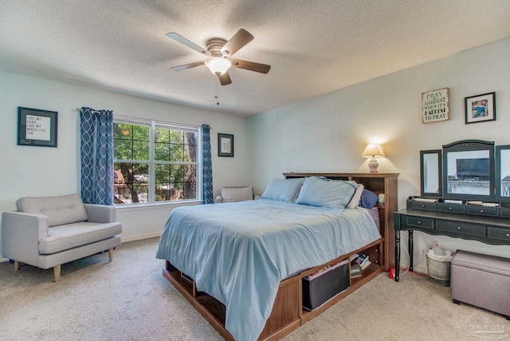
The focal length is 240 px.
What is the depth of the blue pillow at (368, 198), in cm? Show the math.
Opposite edges: (372, 191), (365, 208)
Physical size ~ 22.0 cm
Size in the image = sqrt((372 - 365)**2 + (208 - 191)**2) = 18 px
Distance from the camera = focal length * physical size / size in the image = 240 * 22.0 / 18 = 293.3 cm
